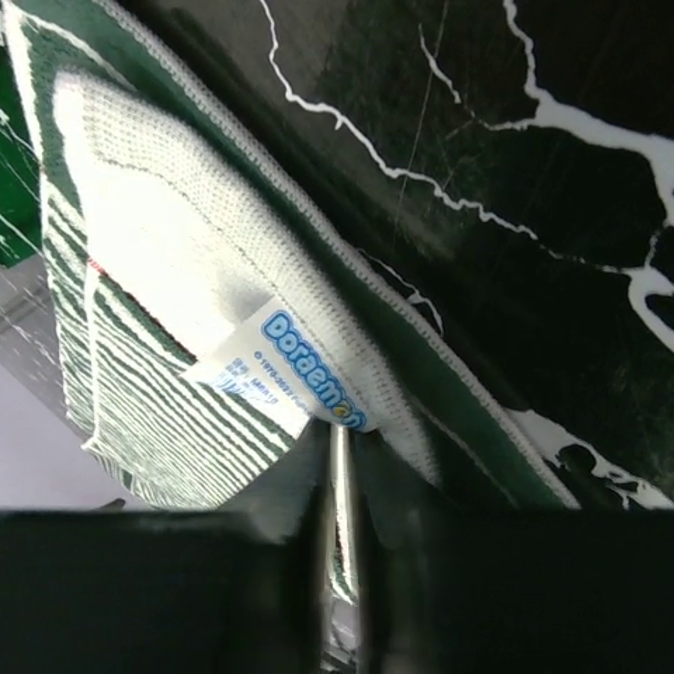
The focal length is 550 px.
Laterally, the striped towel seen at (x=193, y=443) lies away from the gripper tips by 71mm to the left.
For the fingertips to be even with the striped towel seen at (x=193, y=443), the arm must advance 52mm.
